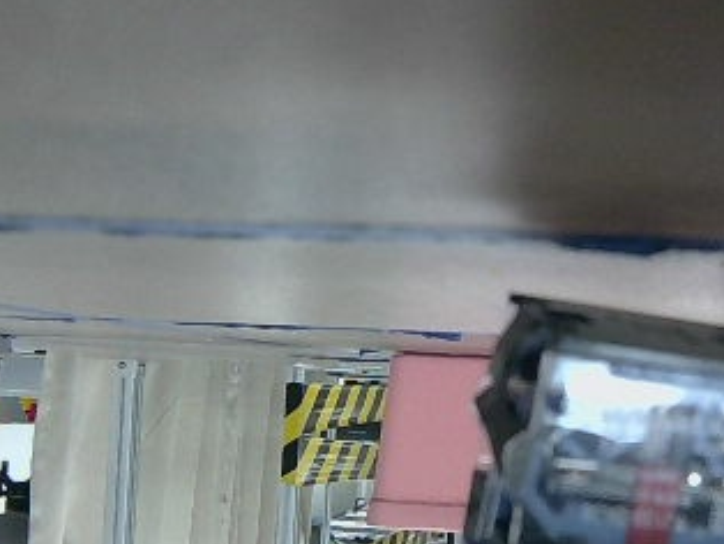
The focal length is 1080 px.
| estimated 3D distance, pixel (12, 268) to pixel (655, 510) | 5 inches |
| closer one (pixel (116, 215), pixel (12, 268)) | pixel (116, 215) |
| closer to viewer pixel (630, 91) vs pixel (655, 510) | pixel (630, 91) |
| pixel (681, 367) observed depth | 5 inches |
